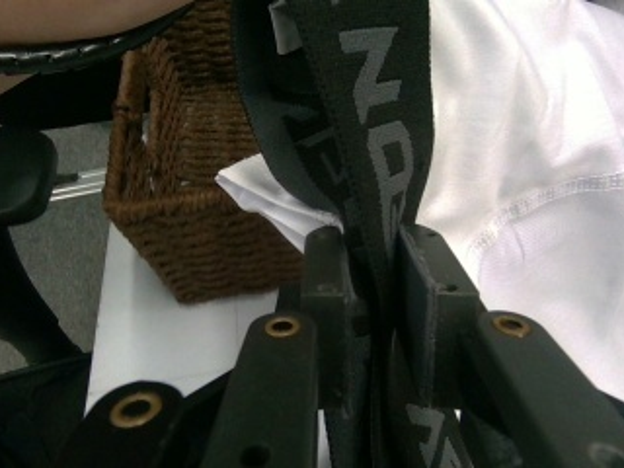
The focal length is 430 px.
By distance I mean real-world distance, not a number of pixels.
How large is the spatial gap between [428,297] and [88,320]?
1167mm

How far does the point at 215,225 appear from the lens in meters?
0.25

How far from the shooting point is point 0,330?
46.5 cm

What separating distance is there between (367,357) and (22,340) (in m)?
0.53

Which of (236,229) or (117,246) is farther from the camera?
(117,246)

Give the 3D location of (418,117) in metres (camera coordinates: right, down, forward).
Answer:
(0.023, -0.025, 0.090)

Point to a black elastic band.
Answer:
(377, 117)

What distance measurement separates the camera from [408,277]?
3.26 inches

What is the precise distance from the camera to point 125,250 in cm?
36.3

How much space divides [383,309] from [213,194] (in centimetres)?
16.2

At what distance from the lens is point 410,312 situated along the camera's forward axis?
3.18 inches

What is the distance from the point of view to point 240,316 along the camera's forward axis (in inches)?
12.62

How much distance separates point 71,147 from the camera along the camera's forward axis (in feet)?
4.58

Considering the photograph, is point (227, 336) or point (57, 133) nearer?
point (227, 336)

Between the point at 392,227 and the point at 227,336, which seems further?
the point at 227,336

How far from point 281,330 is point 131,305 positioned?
301mm

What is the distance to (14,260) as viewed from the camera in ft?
1.32

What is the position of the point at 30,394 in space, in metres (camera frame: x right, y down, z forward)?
(-0.276, 0.158, 0.425)
